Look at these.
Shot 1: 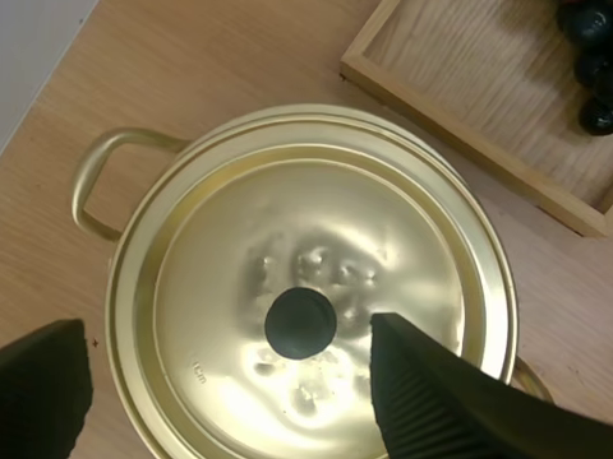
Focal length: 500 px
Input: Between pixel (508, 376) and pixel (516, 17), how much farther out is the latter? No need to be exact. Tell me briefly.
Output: 66mm behind.
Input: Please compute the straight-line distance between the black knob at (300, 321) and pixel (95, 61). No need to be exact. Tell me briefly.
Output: My estimate is 210mm.
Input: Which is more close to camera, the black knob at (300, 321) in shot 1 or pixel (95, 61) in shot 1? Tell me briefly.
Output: The black knob at (300, 321) in shot 1 is nearer.
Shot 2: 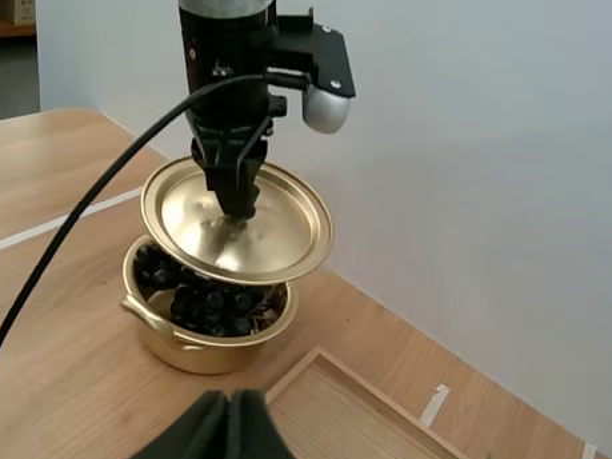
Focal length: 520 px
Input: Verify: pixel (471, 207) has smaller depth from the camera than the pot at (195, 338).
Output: no
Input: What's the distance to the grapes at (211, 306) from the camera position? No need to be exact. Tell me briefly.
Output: Around 481mm.
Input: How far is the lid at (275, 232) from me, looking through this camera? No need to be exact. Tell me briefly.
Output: The depth is 444mm.
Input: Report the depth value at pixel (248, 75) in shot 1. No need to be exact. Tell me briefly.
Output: Roughly 284mm.
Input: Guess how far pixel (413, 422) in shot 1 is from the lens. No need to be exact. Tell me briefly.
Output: It's 94mm away.
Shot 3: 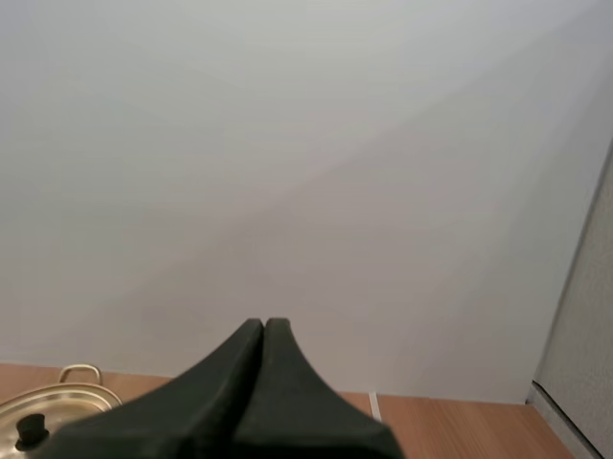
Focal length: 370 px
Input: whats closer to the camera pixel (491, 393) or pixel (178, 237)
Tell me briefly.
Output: It's pixel (178, 237).
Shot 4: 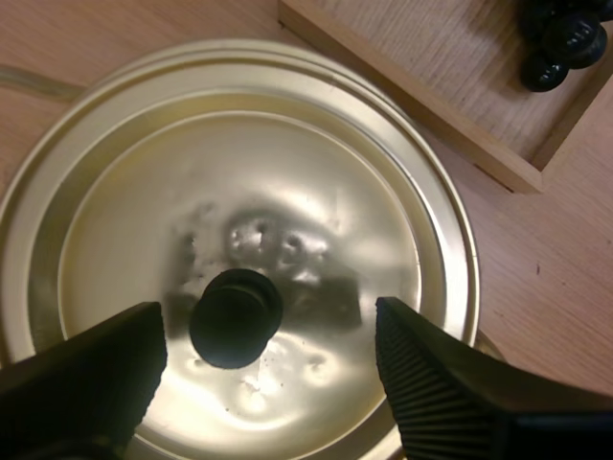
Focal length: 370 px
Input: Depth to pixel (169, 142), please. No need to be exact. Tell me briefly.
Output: The camera is 125mm from pixel (169, 142).
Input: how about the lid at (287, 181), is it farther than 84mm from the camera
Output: yes
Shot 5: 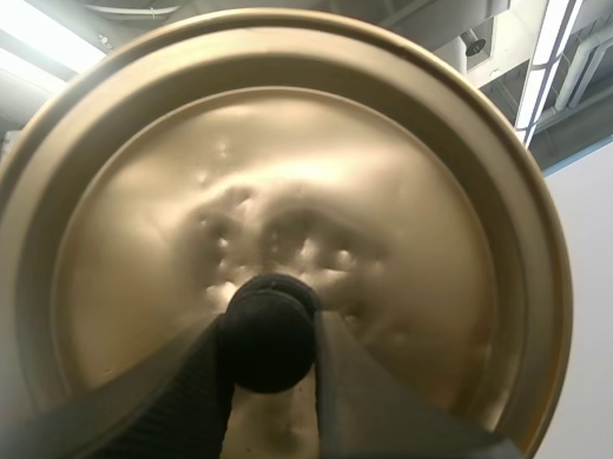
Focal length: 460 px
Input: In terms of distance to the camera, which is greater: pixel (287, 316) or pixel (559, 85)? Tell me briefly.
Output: Pixel (559, 85), I'd say.
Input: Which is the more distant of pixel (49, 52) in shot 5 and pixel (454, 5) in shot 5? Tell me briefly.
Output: Pixel (454, 5) in shot 5 is further away.
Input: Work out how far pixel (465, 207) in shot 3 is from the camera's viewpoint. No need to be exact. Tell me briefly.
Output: The depth is 511mm.
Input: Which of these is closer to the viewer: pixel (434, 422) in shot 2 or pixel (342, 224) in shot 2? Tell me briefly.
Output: Going with pixel (434, 422) in shot 2.
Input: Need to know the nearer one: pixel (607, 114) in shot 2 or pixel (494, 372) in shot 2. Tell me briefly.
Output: Pixel (607, 114) in shot 2 sits closer.
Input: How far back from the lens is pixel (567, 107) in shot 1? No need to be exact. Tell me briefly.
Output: The depth is 264mm.
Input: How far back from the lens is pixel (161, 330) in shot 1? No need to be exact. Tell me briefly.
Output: About 217mm from the camera.
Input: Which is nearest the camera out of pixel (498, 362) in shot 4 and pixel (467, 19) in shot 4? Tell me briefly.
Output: Pixel (498, 362) in shot 4 is the nearer one.
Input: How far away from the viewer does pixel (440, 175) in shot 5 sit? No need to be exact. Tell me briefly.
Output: It's 151mm away.
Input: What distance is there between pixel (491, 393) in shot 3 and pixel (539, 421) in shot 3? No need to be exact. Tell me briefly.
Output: 73mm or so.
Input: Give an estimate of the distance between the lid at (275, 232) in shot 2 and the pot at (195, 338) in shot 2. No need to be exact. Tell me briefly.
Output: Just about 111mm.
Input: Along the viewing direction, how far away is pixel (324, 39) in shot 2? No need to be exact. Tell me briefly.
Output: About 353mm.
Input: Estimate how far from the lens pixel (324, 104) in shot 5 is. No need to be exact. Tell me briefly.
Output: Roughly 155mm from the viewpoint.
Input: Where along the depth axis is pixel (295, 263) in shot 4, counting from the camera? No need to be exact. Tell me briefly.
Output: Roughly 137mm from the viewpoint.
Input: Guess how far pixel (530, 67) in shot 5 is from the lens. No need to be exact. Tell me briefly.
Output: 3403mm or so.
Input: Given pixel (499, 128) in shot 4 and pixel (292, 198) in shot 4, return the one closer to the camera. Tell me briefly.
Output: Should be pixel (292, 198) in shot 4.
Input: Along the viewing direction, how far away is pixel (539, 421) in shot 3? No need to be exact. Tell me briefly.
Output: Close to 573mm.
